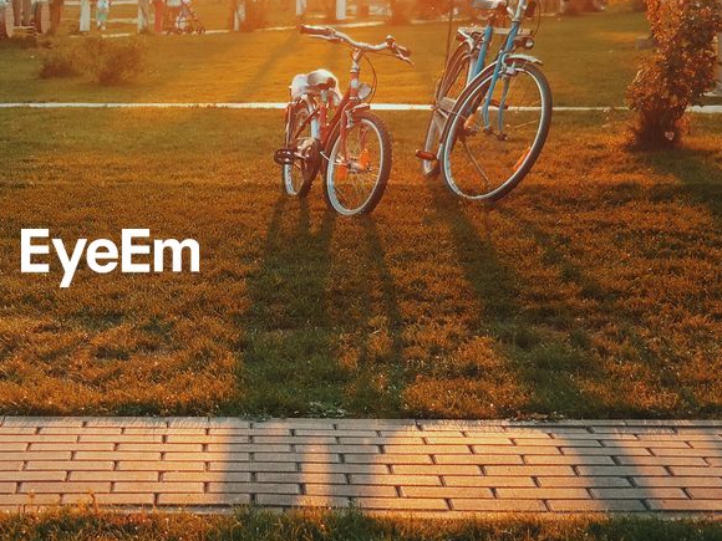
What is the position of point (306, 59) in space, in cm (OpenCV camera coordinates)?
(-85, -333, 2494)

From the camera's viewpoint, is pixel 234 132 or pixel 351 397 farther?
pixel 234 132

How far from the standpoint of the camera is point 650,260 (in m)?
8.49

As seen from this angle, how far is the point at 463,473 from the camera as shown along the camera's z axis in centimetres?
499

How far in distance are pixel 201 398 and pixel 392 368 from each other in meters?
0.91

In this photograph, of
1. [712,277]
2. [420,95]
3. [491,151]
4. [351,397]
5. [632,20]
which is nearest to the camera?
[351,397]

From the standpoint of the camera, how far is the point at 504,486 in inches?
191

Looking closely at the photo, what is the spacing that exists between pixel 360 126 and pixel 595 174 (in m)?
2.23

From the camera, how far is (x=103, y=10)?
33108mm

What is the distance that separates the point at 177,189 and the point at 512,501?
6.06 m

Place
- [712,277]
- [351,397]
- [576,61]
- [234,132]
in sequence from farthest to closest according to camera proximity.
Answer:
[576,61] > [234,132] > [712,277] > [351,397]

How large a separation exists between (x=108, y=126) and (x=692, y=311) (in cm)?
809

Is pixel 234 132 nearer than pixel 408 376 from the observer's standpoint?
No

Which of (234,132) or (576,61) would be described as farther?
(576,61)

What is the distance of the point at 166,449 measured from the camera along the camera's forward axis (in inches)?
203

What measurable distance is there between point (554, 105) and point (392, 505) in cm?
1163

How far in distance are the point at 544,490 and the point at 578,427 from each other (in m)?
0.79

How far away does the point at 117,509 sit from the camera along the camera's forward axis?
4523 mm

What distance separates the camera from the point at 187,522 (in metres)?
4.37

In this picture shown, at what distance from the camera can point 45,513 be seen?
4435 millimetres

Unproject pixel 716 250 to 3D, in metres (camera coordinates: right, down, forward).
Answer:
(1.89, -0.11, 8.68)

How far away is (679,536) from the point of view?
437 cm

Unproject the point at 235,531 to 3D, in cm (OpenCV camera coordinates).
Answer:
(-34, 71, 432)
